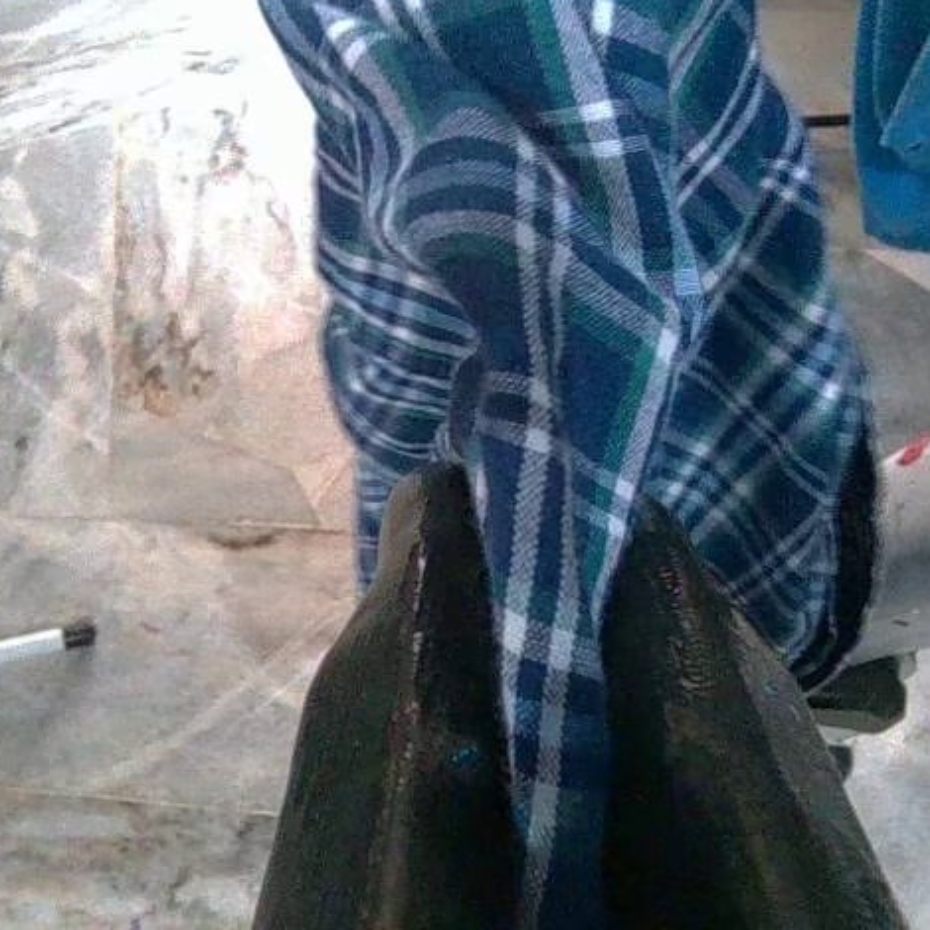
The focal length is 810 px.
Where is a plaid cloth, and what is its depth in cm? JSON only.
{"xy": [582, 311], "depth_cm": 6.8}
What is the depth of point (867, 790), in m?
0.74
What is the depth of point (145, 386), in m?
1.04
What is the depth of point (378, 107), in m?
0.08
